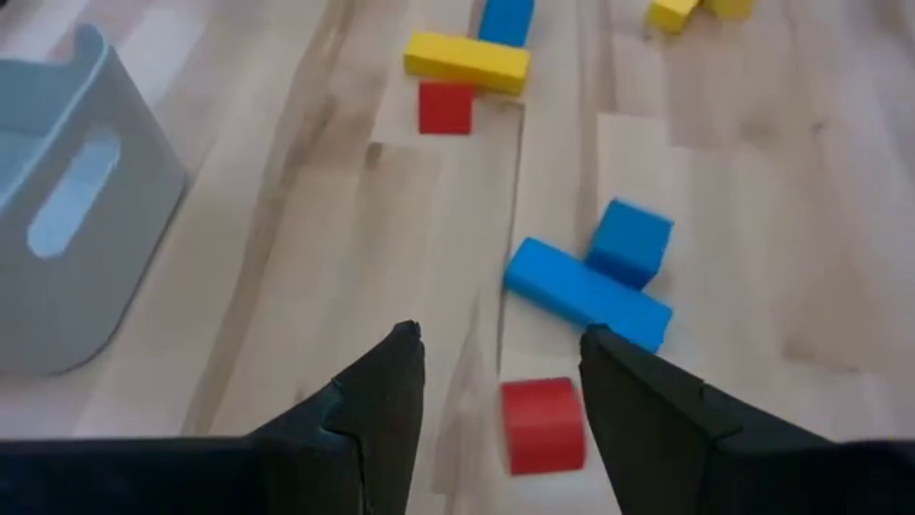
Input: Which direction and how far sideways to align the fingertips with the yellow block at (452, 57) in centimeters?
Output: left by 1.6 cm
Input: how far left right up down to get on the red block at (541, 402)
Measure in centimeters.
Output: right by 2.1 cm; down by 6.0 cm
Input: What forward distance along the tool axis separates the fingertips from the yellow block at (452, 57) in centimeters?
Output: approx. 20.6 cm
Input: How far does the hand have to reach forward to get level with the red block at (541, 402) in centimeters?
Output: approx. 5.8 cm
Input: Point the gripper at the yellow block at (452, 57): going by the camera picture, up or down?
Output: up
